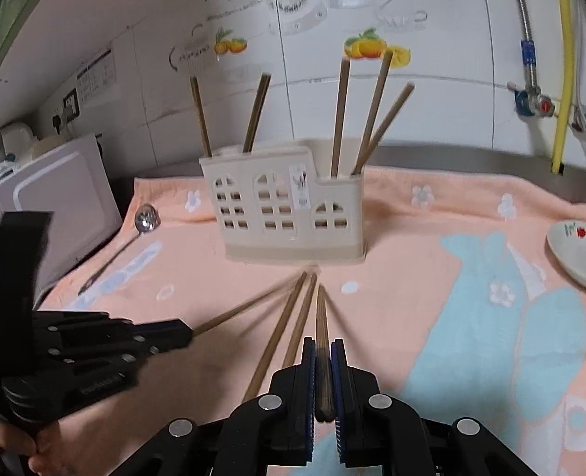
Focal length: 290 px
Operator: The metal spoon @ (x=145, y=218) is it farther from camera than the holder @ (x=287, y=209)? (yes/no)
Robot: Yes.
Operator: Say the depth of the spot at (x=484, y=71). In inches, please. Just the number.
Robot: 12.3
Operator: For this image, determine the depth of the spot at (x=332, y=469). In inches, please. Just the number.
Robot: 5.5
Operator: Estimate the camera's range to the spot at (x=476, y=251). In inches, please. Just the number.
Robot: 12.8
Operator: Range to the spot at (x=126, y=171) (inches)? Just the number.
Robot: 24.7
